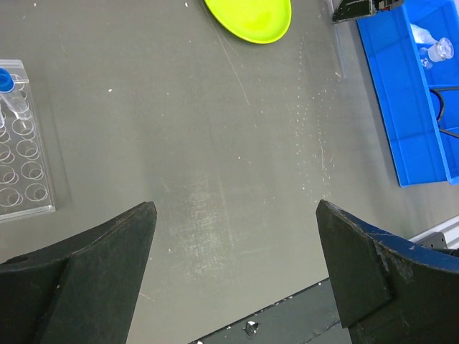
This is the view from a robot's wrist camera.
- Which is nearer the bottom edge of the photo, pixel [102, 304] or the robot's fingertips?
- pixel [102, 304]
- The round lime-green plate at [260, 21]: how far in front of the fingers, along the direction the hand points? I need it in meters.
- 0.349 meters
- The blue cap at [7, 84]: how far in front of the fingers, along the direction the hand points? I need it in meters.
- 0.084 meters
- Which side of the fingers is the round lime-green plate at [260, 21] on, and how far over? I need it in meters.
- 0.036 meters right
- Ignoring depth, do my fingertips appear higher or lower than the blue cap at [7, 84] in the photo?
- lower
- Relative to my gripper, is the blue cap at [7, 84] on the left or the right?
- left
